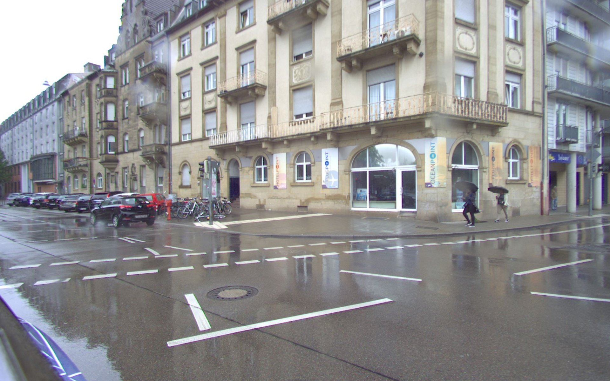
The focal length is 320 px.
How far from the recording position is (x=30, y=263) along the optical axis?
6951mm

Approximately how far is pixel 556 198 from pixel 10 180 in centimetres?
8795

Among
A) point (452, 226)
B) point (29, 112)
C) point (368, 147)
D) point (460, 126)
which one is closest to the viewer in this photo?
point (452, 226)

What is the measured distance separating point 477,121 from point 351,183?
21.8 ft

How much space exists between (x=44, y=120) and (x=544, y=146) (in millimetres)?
69045

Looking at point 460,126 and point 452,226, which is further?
point 460,126

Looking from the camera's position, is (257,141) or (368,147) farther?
(257,141)

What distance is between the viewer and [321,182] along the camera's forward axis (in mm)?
18262

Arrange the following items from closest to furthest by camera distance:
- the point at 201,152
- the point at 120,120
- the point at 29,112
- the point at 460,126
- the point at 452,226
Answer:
the point at 452,226, the point at 460,126, the point at 201,152, the point at 120,120, the point at 29,112

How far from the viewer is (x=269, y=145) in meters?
20.4

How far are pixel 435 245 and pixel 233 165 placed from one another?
609 inches

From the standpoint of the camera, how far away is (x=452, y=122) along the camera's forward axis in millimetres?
14669

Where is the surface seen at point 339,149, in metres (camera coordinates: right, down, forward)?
(2.15, -2.16, 17.38)

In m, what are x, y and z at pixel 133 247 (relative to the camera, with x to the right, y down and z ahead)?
(-7.14, 2.42, 13.59)

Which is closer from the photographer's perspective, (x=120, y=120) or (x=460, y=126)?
(x=460, y=126)

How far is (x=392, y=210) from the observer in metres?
15.8

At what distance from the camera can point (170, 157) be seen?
93.2 feet

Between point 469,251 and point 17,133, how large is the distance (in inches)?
3421

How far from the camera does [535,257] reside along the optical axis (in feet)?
57.4

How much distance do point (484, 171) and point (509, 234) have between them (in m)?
3.11

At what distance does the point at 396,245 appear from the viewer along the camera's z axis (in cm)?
1561

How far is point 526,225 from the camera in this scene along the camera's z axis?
14.2m

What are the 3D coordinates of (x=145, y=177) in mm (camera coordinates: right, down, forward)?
(-15413, -1151, 31566)
